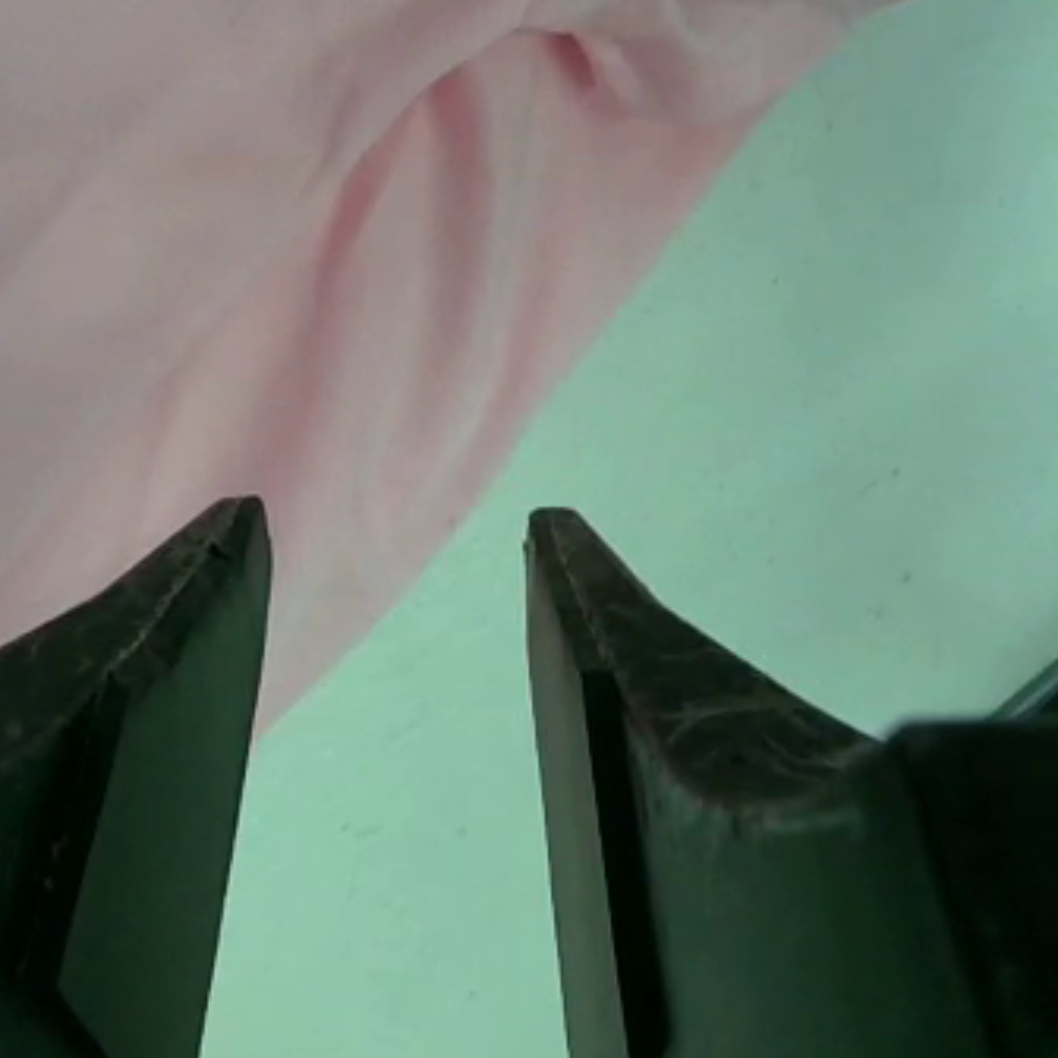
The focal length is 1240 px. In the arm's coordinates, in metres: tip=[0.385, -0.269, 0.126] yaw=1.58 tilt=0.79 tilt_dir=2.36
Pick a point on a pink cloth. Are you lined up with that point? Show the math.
Pink cloth: pixel (70, 83)
Spot straight below the gripper: (79, 320)
Error right in the picture ≈ 0.002 m
Error up in the picture ≈ 0.044 m
Picture right, in the arm's axes = (cos(yaw), sin(yaw)) = (cos(1.58), sin(1.58)) = (-0.009, 1.000)
Picture up, in the arm's axes = (-sin(yaw), cos(yaw)) = (-1.000, -0.009)
Move = error right · picture right + error up · picture up = 0.002 · (-0.009, 1.000) + 0.044 · (-1.000, -0.009) = (-0.044, 0.002) m
Goal = tip + move = (0.385, -0.269) + (-0.044, 0.002) = (0.341, -0.267) m
Length of the move = √((-0.044)² + 0.002²) = 0.044 m
Lined up (within 0.02 m)? 0.044 ≥ 0.02, so no
